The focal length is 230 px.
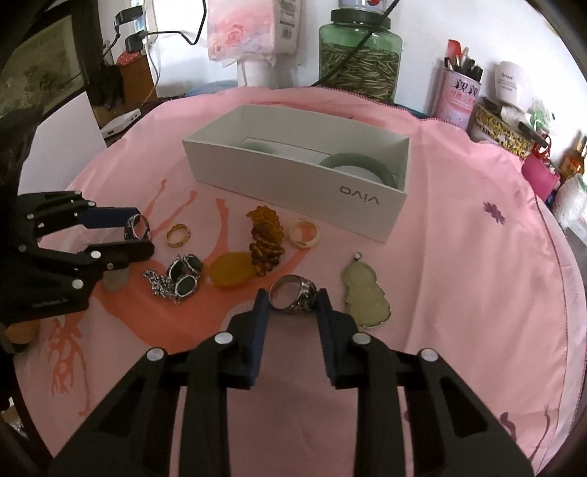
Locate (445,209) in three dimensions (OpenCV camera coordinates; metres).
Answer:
(0.144, -0.029, 0.173)

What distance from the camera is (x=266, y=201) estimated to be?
0.599ft

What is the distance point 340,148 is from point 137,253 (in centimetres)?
20.7

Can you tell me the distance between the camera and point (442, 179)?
20.1 centimetres

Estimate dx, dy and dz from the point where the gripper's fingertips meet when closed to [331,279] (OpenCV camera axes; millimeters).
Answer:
(24, -12, 10)

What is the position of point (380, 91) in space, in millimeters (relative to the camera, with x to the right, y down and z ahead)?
(122, -203, 240)

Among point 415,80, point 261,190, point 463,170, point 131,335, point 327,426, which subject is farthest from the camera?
point 415,80

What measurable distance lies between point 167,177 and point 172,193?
0.111 feet

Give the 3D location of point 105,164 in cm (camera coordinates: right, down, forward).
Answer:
(-30.4, -12.5, 25.8)

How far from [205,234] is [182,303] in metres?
0.058

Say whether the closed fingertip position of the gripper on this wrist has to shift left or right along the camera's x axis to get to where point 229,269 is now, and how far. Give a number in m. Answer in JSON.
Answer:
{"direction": "left", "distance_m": 0.039}

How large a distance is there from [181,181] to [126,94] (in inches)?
95.38

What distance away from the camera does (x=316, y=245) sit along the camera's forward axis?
15.5 centimetres

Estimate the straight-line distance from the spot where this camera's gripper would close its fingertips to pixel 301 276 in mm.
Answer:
19

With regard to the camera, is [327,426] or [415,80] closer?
[327,426]

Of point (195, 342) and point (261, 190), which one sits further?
point (261, 190)

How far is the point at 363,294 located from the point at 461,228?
0.120 meters

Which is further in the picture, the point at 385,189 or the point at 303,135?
the point at 303,135

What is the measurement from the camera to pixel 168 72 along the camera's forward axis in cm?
42.8

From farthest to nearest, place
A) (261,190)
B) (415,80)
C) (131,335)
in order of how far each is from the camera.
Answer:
(415,80) → (261,190) → (131,335)

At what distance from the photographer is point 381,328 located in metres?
0.117

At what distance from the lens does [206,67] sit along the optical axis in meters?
0.392

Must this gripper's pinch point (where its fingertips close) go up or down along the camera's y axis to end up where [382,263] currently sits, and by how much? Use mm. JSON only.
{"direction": "up", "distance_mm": 21}

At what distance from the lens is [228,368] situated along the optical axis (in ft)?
0.210

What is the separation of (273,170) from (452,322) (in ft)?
0.531

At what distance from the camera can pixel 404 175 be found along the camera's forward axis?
0.137m

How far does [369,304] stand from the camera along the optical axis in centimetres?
12.6
